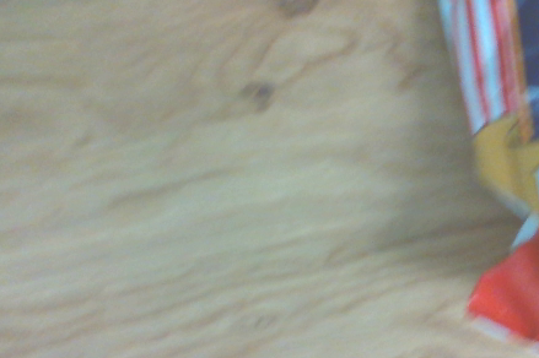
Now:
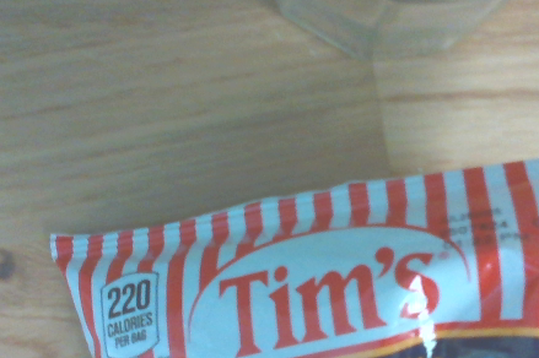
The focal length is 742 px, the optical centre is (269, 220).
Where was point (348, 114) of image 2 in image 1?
out of view
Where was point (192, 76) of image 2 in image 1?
out of view
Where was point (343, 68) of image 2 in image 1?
out of view
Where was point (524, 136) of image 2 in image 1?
out of view
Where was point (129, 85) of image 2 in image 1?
out of view
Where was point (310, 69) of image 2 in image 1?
out of view
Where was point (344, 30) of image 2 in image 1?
out of view
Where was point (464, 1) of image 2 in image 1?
out of view
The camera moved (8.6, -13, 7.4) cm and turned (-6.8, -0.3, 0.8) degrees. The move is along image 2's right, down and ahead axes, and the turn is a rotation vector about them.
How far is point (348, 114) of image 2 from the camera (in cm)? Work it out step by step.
In image 1: out of view, so can't triangulate
Estimated depth ≈ 19.2 cm
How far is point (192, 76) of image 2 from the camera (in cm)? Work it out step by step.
In image 1: out of view, so can't triangulate
Estimated depth ≈ 18.9 cm
